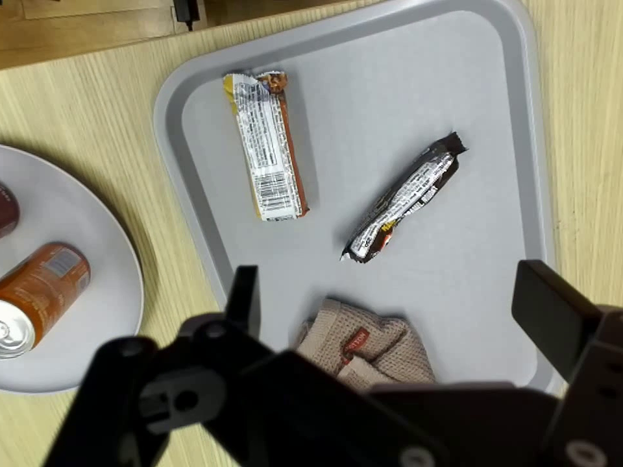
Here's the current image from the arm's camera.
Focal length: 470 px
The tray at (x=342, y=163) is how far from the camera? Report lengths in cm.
40.7 centimeters
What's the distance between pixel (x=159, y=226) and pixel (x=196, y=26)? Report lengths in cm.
73.6 centimeters
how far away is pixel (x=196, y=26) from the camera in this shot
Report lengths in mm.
1013 millimeters
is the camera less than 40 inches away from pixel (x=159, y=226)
yes
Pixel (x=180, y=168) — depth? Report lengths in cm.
39.7 centimeters
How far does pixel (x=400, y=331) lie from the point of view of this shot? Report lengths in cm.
44.9 centimeters
